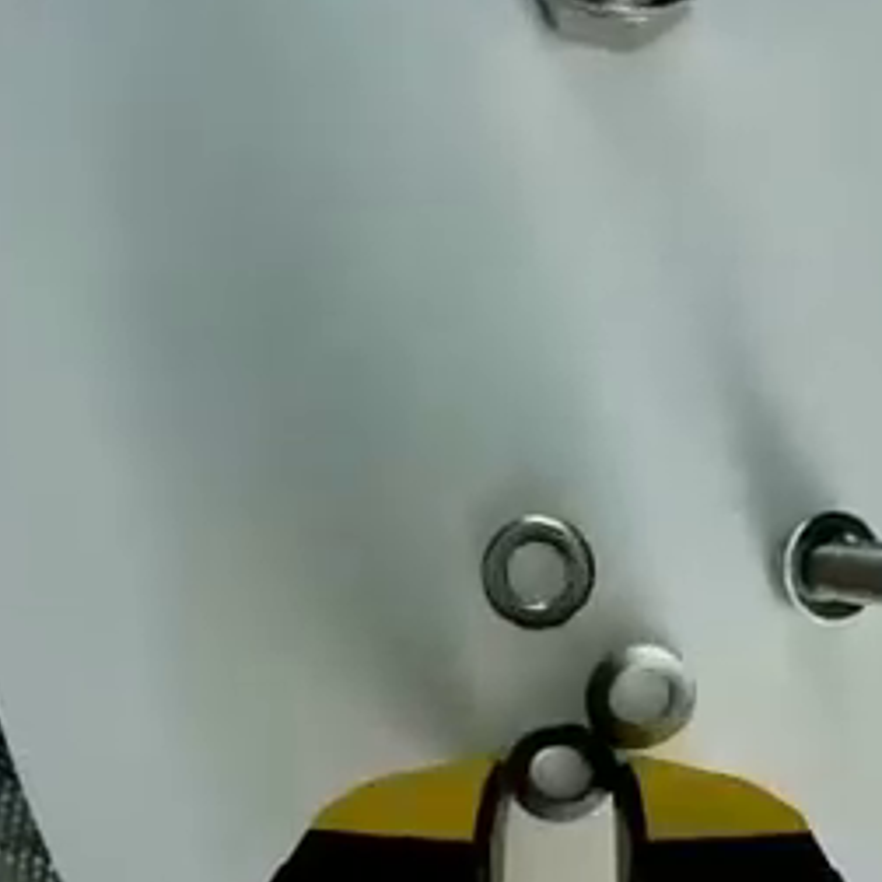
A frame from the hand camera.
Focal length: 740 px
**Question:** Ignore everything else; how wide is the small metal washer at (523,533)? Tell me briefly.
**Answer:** Approximately 0.019 m.

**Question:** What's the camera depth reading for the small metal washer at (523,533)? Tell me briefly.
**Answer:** Looks like 0.131 m.

